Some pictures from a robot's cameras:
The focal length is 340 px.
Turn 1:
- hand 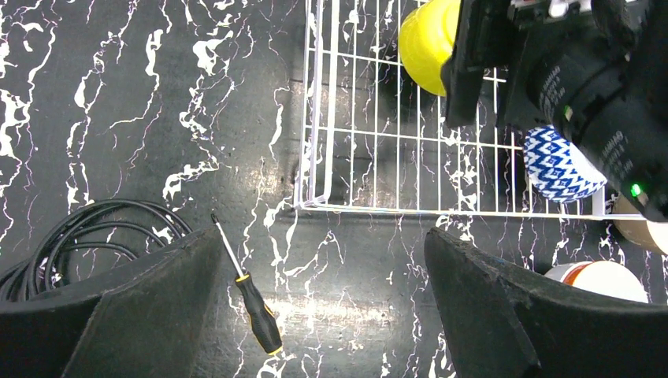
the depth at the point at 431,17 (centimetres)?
Depth: 34.7 centimetres.
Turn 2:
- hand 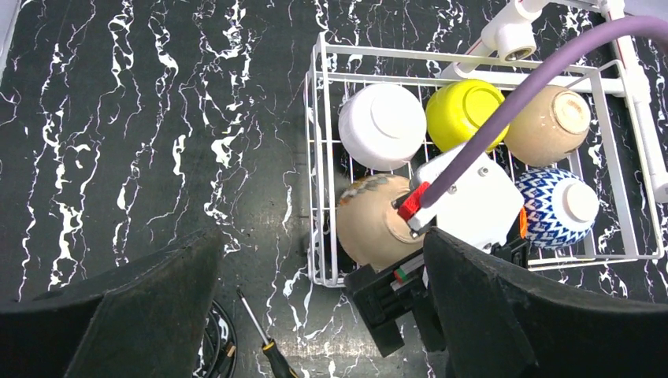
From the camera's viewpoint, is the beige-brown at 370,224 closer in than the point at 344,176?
yes
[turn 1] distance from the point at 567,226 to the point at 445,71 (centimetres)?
roughly 34.9 centimetres
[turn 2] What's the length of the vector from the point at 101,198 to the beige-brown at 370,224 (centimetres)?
Roughly 31.4 centimetres.
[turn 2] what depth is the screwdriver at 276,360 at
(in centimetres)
About 39.4 centimetres.
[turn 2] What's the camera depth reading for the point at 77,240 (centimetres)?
Around 38.4 centimetres.
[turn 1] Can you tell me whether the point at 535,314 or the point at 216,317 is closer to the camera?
The point at 535,314, by the look of it.
